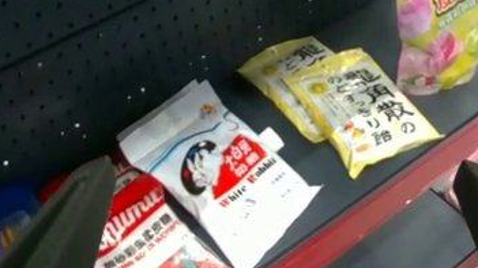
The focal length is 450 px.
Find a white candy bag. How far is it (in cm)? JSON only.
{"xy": [189, 144], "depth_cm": 54.0}
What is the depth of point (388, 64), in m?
0.66
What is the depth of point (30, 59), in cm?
50.0
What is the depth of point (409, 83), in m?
0.61
